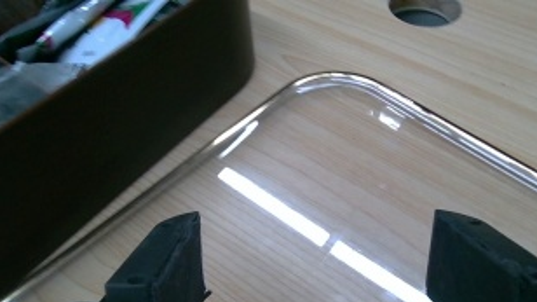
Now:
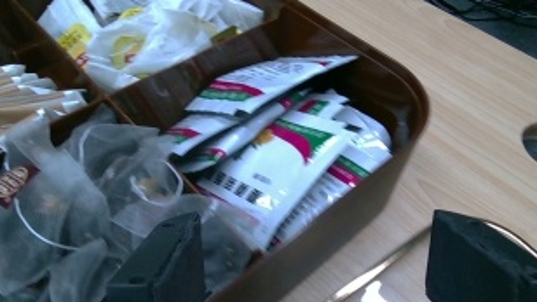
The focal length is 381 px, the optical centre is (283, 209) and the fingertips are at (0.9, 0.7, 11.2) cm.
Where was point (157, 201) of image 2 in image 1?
out of view
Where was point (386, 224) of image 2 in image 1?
[247, 96]
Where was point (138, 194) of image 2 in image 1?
out of view
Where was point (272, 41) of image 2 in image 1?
out of view
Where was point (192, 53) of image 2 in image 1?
out of view
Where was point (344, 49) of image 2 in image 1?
out of view
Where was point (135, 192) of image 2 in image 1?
out of view
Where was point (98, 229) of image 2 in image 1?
out of view
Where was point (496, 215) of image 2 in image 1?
[360, 71]
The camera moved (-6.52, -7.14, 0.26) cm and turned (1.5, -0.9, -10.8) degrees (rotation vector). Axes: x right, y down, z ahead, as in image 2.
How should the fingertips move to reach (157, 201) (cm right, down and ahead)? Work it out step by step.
In image 1: out of view, so can't triangulate
Depth ≈ 15.7 cm
Right of the camera = (x - centre x) * depth / focal length = (157 - 283) * 15.7 / 381 = -5.2 cm
Down from the camera = (y - centre y) * depth / focal length = (201 - 209) * 15.7 / 381 = -0.3 cm
Offset = (right, down, depth) - fingertips = (-5.2, -0.3, 15.7) - (0.9, 0.7, 11.2) = (-6.1, -1.0, 4.5) cm
Between the fingers? no
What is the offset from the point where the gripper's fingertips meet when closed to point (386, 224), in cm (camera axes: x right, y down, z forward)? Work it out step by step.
In image 1: (247, 96)
Lens distortion: small
Corrected for the turn = (247, 96) rotated by (-1.5, 0.9, 10.8) degrees = (274, 103)
Disparity in y = 103 - 224 = -121 px
Pixels from centre = 103 - 209 = -106 px
Depth = (focal length * move down - pixels from centre * move ahead) / disparity = (381 * (-7.14) - (-106) * 0.26) / (-121) = (-2720.34 - (-27.56)) / (-121) = -2692.78 / (-121) = 22.3 cm
Right of the camera = (x - centre x) * depth / focal length = (386 - 283) * 22.3 / 381 = 6.0 cm
Down from the camera = (y - centre y) * depth / focal length = (224 - 209) * 22.3 / 381 = 0.9 cm
Offset = (right, down, depth) - fingertips = (6.0, 0.9, 22.3) - (0.9, 0.7, 11.2) = (5.1, 0.2, 11.1) cm
Between the fingers? no
